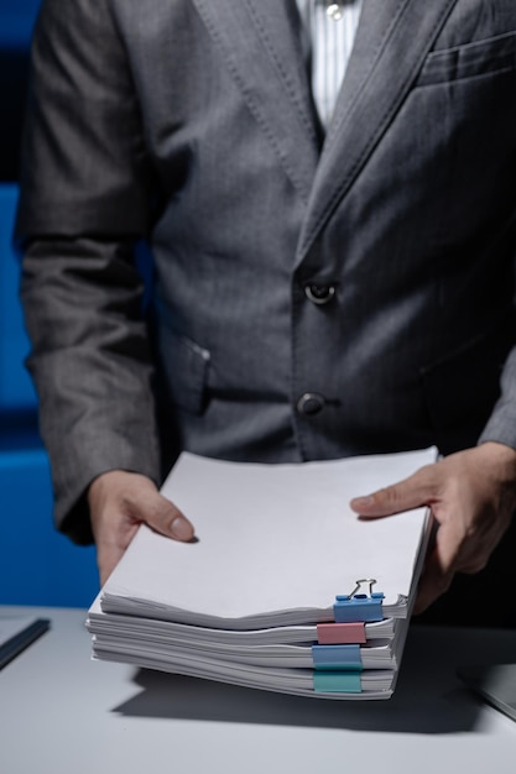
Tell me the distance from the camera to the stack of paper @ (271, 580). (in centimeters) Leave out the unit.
122
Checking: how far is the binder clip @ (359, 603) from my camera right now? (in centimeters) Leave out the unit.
116
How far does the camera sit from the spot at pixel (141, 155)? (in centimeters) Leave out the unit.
156
